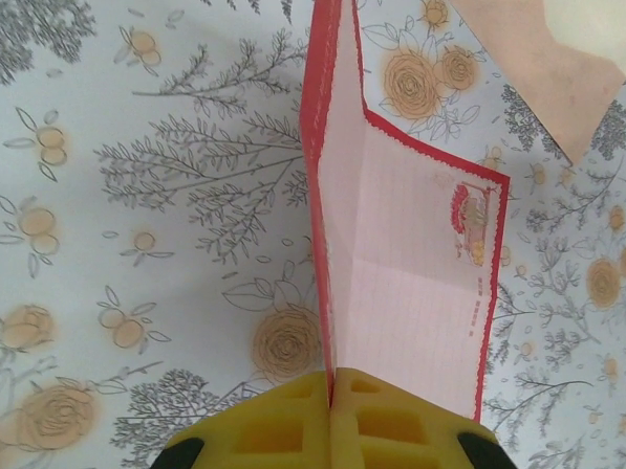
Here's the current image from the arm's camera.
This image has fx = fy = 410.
**What's the camera depth reading for the envelope near 549,74?**
30.3 centimeters

**What's the camera's distance to point 51,391?**
17.3 centimeters

**From this vantage point, how far off is point 441,114?**
26.2 centimeters

**If I'm looking through this camera, how far away is point 102,141?**
18.6 centimeters

**is point 512,68 nearer to camera compared to point 380,109**
No

**Determine whether point 393,306 is positioned farther from the camera than point 622,242.**
No

